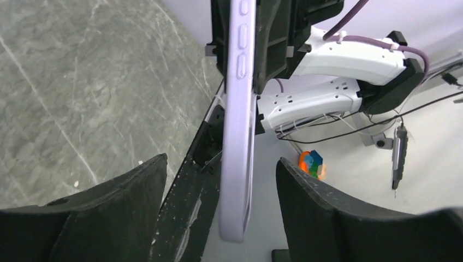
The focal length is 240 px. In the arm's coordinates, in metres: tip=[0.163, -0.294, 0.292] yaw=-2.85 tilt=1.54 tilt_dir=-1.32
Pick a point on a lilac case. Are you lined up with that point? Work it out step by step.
Lilac case: pixel (240, 111)
Spot straight below the gripper: (71, 231)
Error right in the picture ≈ -0.026 m, ignoring height (the point only appears right of the landing spot because of the viewpoint)
Error up in the picture ≈ 0.001 m
Picture right, in the arm's axes = (cos(yaw), sin(yaw)) = (cos(-2.85), sin(-2.85)) = (-0.958, -0.287)
Picture up, in the arm's axes = (-sin(yaw), cos(yaw)) = (0.287, -0.958)
Move = error right × picture right + error up × picture up = -0.026 × (-0.958, -0.287) + 0.001 × (0.287, -0.958) = (0.025, 0.007) m
Goal = tip + move = (0.163, -0.294) + (0.025, 0.007) = (0.188, -0.287) m
Length of the move = √(0.025² + 0.007²) = 0.026 m
Lined up (within 0.02 m)? 0.026 ≥ 0.02, so no
